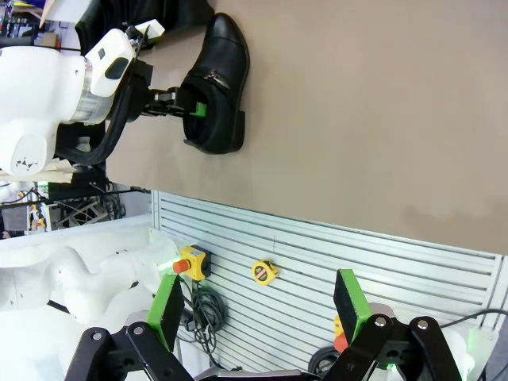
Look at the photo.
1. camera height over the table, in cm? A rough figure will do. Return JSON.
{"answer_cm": 39}
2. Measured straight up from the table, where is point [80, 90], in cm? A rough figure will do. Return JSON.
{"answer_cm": 29}
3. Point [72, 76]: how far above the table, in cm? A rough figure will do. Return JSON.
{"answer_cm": 30}
